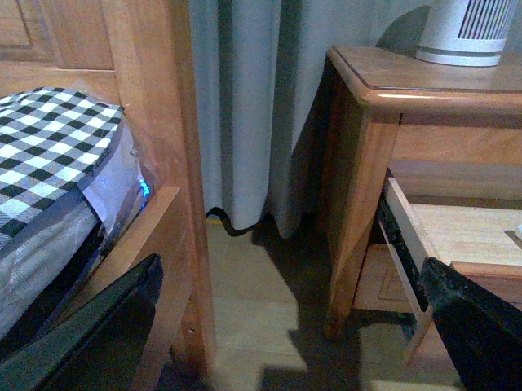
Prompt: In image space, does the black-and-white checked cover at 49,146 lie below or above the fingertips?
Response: Above

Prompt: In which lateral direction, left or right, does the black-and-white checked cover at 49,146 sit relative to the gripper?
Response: Left!

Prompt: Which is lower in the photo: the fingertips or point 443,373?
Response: Point 443,373

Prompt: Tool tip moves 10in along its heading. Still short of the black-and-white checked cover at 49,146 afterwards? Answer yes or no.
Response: no

